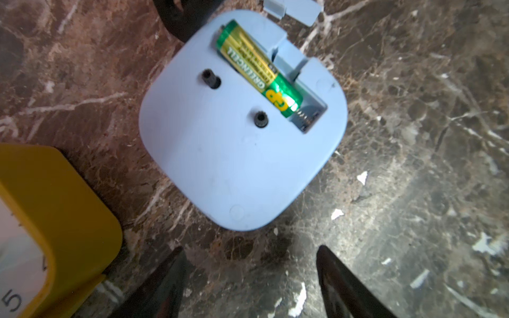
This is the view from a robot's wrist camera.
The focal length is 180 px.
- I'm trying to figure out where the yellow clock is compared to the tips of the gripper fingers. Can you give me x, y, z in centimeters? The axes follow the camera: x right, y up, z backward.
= [-10.7, 2.4, -0.2]
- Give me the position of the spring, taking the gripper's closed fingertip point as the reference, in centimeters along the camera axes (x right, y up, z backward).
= [2.5, 6.7, 1.1]
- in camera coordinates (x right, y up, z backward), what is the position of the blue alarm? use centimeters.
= [-1.4, -0.4, -8.3]
